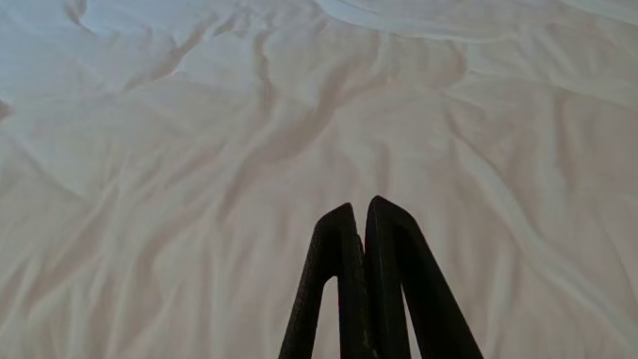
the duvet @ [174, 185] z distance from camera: 46.6 cm
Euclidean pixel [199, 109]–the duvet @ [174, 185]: 11.4 cm
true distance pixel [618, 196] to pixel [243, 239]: 27.5 cm
